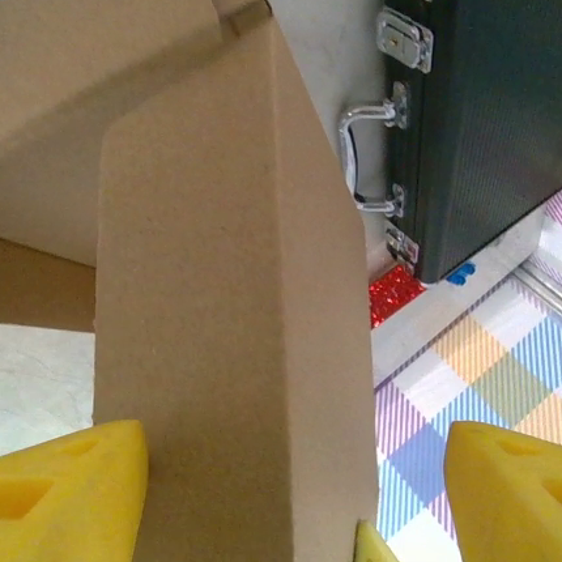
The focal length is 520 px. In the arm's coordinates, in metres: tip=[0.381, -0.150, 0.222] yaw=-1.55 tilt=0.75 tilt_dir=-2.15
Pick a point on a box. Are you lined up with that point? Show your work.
Box: at (110, 164)
Where the gripper would land if lowered vertically: (287, 435)
Gap right in the picture ~ 0.002 m
Gap up in the picture ~ 0.017 m
Picture right, in the arm's axes = (cos(yaw), sin(yaw)) = (cos(-1.55), sin(-1.55)) = (0.021, -1.000)
Picture up, in the arm's axes = (-sin(yaw), cos(yaw)) = (1.000, 0.021)
Move = gap right * picture right + gap up * picture up = 0.002 * (0.021, -1.000) + 0.017 * (1.000, 0.021) = (0.017, -0.002) m
Goal = tip + move = (0.381, -0.150) + (0.017, -0.002) = (0.398, -0.152) m
Distance to move = sqrt(0.017**2 + (-0.002)**2) = 0.017 m
Lined up (within 0.02 m)? 0.017 < 0.02, so yes
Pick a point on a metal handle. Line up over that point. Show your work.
Metal handle: at (392, 111)
Where the gripper would land if lowered vertically: (287, 435)
Gap right in the picture ~ 0.204 m
Gap up in the picture ~ -0.094 m, after correcting for the viewing angle (in raw pixels, the point is above the landing spot)
Picture right, in the arm's axes = (cos(yaw), sin(yaw)) = (cos(-1.55), sin(-1.55)) = (0.021, -1.000)
Picture up, in the arm's axes = (-sin(yaw), cos(yaw)) = (1.000, 0.021)
Move = gap right * picture right + gap up * picture up = 0.204 * (0.021, -1.000) + (-0.094) * (1.000, 0.021) = (-0.090, -0.206) m
Goal = tip + move = (0.381, -0.150) + (-0.090, -0.206) = (0.291, -0.356) m
Distance to move = sqrt((-0.090)**2 + (-0.206)**2) = 0.225 m
Lined up before moving (within 0.02 m)? 0.225 >= 0.02, so no
